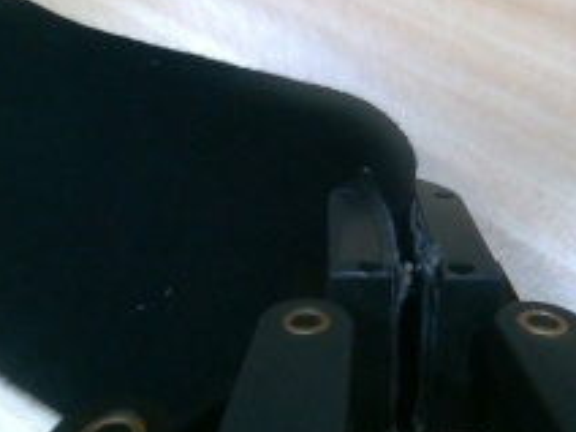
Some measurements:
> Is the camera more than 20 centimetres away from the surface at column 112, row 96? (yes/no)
No
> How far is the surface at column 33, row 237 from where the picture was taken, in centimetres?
11.9 centimetres
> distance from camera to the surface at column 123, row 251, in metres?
0.114 metres
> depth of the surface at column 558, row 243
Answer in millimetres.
127 millimetres
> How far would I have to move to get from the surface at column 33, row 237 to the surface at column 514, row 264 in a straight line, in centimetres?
10.0 centimetres
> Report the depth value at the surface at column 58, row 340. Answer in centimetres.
10.8 centimetres
